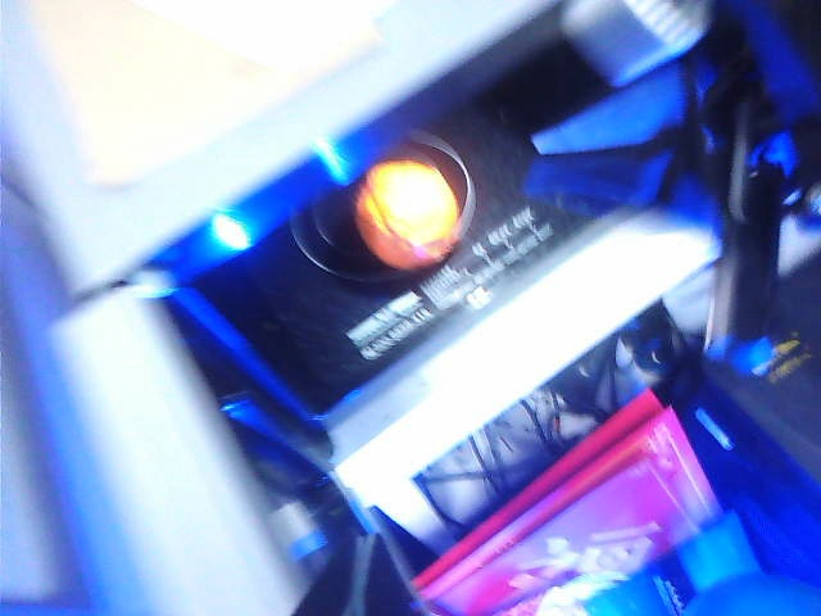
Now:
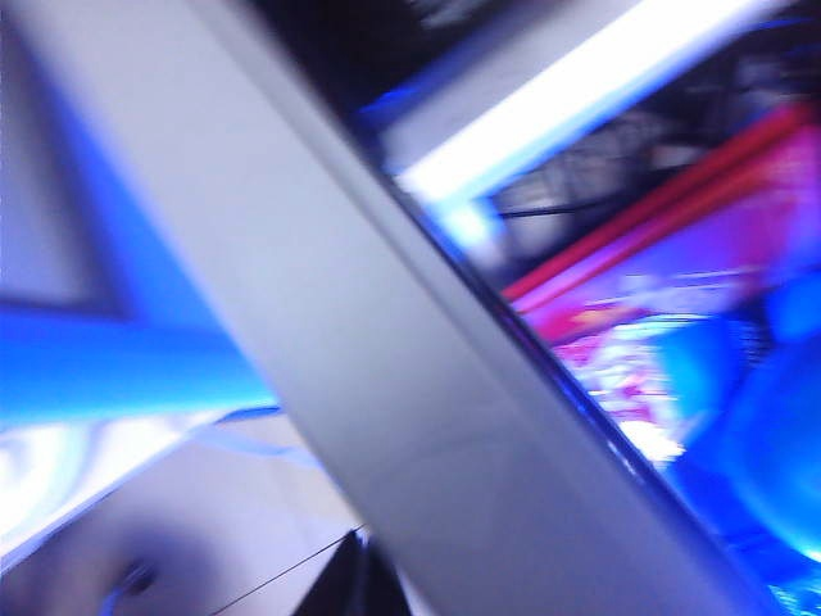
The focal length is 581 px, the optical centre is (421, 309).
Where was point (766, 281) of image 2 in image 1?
[675, 539]
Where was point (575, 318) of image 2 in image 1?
[512, 582]
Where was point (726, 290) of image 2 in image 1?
[643, 549]
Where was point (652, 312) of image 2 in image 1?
[581, 573]
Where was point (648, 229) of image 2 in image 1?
[562, 495]
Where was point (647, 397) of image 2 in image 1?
out of view
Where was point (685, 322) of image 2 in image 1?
[612, 583]
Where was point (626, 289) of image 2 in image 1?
[553, 552]
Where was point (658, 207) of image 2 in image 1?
[567, 475]
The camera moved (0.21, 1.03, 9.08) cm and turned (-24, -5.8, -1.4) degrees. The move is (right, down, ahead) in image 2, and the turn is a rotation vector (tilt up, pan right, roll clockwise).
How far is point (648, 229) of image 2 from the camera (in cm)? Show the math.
Match in image 1: (562, 495)
Lens distortion: small
Without the rotation = (562, 495) rotated by (24, 5.8, 1.4) degrees = (617, 251)
Parallax in x = 617 - 648 = -31 px
Pixels from centre = 617 - 421 = 196 px
Depth = (focal length · move right - pixels from centre · move ahead) / parallax = (581 · 0.21 - 196 · 9.08) / (-31) = (122.01 - 1779.68) / (-31) = -1657.67 / (-31) = 53.5 cm
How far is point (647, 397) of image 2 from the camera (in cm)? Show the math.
Match in image 1: out of view, so can't triangulate
Estimated depth ≈ 79.6 cm
